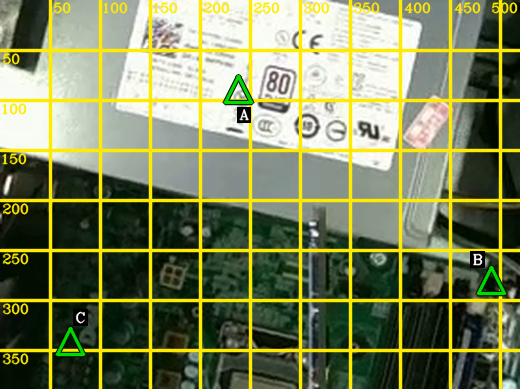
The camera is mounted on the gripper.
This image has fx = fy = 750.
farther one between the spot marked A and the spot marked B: The spot marked B.
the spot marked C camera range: 348 millimetres.
